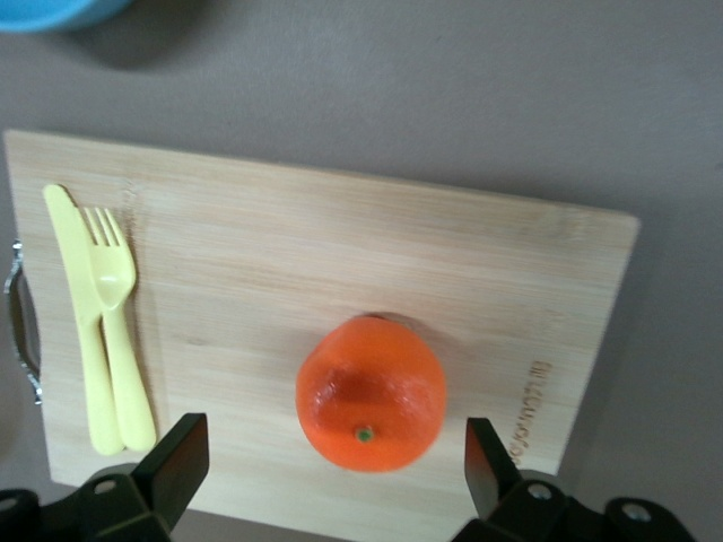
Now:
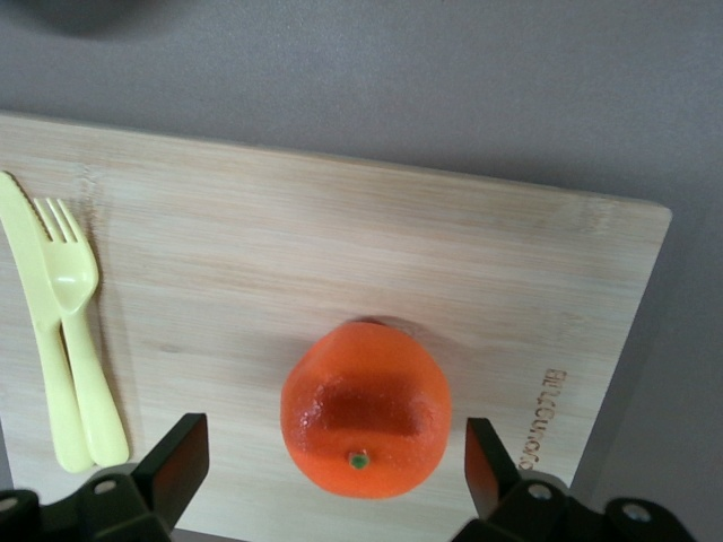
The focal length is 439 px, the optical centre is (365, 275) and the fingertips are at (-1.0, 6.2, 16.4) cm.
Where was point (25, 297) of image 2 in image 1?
[70, 295]
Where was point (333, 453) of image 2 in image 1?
[342, 428]
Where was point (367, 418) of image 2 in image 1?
[372, 398]
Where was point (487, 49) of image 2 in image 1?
[477, 80]
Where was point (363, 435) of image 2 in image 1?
[368, 412]
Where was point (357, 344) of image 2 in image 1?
[363, 335]
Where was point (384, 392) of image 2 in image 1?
[386, 375]
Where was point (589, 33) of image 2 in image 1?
[564, 67]
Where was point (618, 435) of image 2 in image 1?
[601, 424]
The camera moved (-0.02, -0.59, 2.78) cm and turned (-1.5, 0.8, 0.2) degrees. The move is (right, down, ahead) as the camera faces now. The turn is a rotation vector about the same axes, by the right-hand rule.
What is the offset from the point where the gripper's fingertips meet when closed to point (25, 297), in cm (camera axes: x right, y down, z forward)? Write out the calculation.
Match in image 1: (70, 295)
Lens distortion: small
Corrected for the turn = (70, 295) rotated by (1.5, -0.8, -0.2) degrees = (61, 285)
Parallax in x = 61 − 25 = 36 px
Pixels from centre = 61 − 365 = -304 px
Depth = (focal length × move right − pixels from centre × move ahead) ÷ parallax = (439 × (-0.02) − (-304) × 2.78) ÷ 36 = (-8.78 − (-845.12)) ÷ 36 = 836.34 ÷ 36 = 23.2 cm
Right of the camera ≈ -18.2 cm
Down from the camera ≈ 1.2 cm
Offset = (right, down, depth) − fingertips = (-18.2, 1.2, 23.2) − (-1.0, 6.2, 16.4) = (-17.2, -5.0, 6.8) cm
Between the fingers? no
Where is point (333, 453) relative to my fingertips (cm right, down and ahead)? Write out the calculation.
Match in image 1: (342, 428)
Lens distortion: small
Corrected for the turn = (342, 428) rotated by (1.5, -0.8, -0.2) degrees = (337, 415)
Parallax in y = 415 − 453 = -38 px
Pixels from centre = 415 − 275 = 140 px
Depth = (focal length × move down − pixels from centre × move ahead) ÷ parallax = (439 × (-0.59) − 140 × 2.78) ÷ (-38) = (-259.01 − 389.2) ÷ (-38) = -648.21 ÷ (-38) = 17.1 cm
Right of the camera = (x − centre x) × depth ÷ focal length = (333 − 365) × 17.1 ÷ 439 = -1.2 cm
Down from the camera = (y − centre y) × depth ÷ focal length = (453 − 275) × 17.1 ÷ 439 = 6.9 cm
Offset = (right, down, depth) − fingertips = (-1.2, 6.9, 17.1) − (-1.0, 6.2, 16.4) = (-0.2, 0.7, 0.7) cm
Between the fingers? maybe
